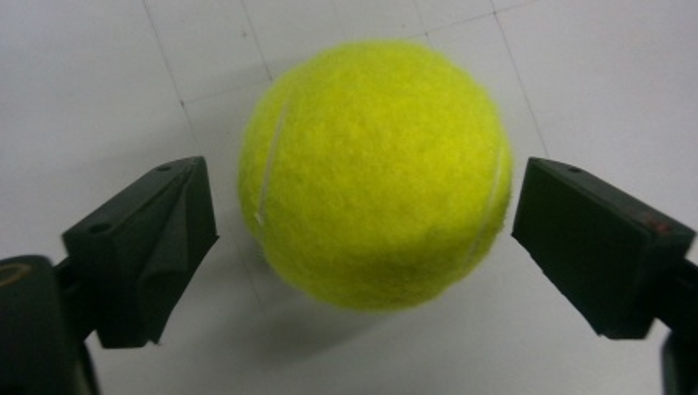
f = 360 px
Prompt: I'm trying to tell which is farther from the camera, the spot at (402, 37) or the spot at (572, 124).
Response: spot at (572, 124)

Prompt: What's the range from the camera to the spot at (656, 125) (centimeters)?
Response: 26.1

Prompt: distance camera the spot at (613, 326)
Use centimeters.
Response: 7.4

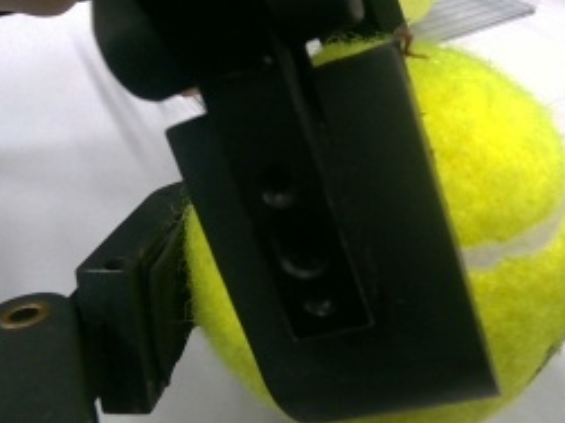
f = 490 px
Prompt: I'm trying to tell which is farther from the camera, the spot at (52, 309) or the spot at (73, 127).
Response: spot at (73, 127)

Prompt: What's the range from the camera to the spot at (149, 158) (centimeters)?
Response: 22.0

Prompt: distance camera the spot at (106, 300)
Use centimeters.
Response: 7.0

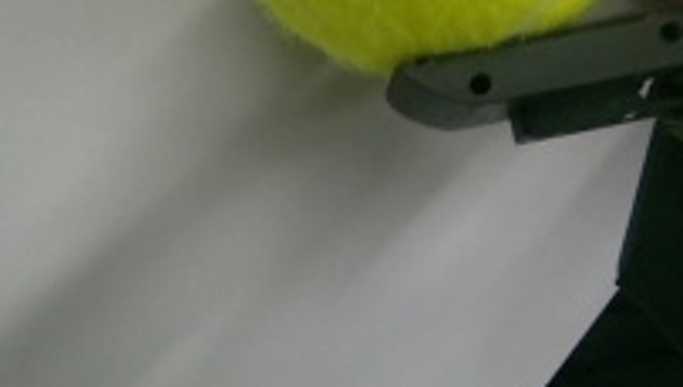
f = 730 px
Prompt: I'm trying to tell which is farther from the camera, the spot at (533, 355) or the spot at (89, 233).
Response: spot at (533, 355)

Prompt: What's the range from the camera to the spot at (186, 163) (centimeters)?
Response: 18.0

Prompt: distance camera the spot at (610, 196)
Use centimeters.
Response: 29.7

